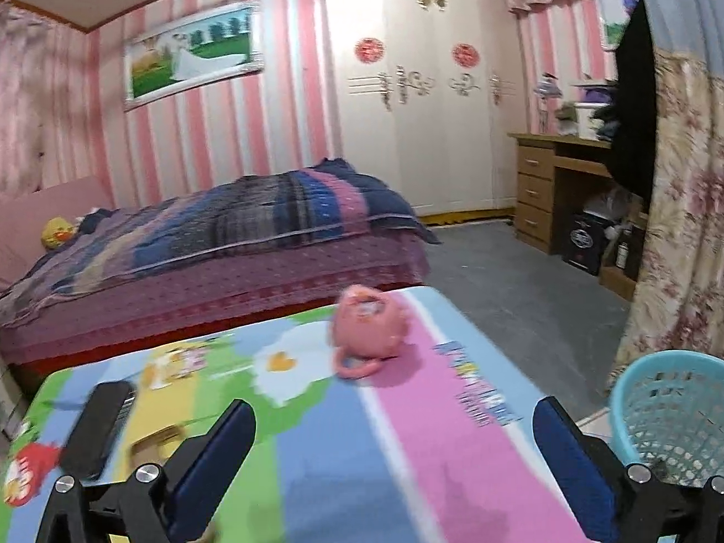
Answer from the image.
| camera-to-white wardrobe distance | 2.153 m |
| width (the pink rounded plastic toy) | 0.081 m |
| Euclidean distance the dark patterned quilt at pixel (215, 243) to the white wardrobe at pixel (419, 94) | 1.946 m |
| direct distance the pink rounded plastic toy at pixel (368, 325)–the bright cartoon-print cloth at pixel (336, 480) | 0.163 m |
